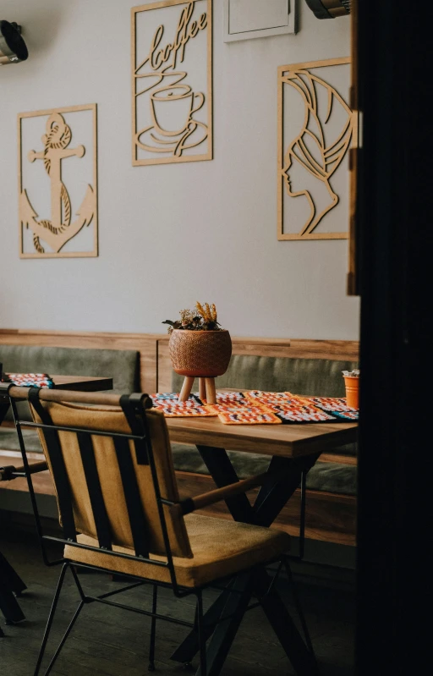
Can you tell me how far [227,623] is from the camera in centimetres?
221

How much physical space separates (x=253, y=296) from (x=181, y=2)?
162 cm

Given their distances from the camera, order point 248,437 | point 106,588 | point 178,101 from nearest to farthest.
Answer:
point 248,437 < point 106,588 < point 178,101

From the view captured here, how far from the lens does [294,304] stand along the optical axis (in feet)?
12.7

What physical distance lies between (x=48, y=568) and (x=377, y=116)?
2.83m

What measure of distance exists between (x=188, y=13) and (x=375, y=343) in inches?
131

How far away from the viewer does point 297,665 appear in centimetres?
229

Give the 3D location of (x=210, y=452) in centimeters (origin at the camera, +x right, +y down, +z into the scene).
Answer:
(-2, 34, 232)

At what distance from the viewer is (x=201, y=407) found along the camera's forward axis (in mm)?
2422

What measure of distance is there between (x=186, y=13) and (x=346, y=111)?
108cm

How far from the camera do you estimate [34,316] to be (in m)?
4.72

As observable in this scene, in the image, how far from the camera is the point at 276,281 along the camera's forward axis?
393 cm

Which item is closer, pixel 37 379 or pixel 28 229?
pixel 37 379

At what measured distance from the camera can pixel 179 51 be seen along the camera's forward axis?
13.6 ft

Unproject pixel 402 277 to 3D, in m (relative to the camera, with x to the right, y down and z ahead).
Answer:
(0.30, -0.10, 1.25)

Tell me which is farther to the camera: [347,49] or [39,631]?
[347,49]

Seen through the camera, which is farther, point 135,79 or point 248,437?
point 135,79

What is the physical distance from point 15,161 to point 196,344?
280 centimetres

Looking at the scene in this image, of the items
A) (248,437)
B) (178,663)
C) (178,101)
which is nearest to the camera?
(248,437)

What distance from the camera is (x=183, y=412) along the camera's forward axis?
231cm

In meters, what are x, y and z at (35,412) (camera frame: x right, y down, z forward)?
(-0.47, 0.19, 2.02)

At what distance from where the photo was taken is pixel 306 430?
209 centimetres

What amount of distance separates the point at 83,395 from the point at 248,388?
6.41 feet
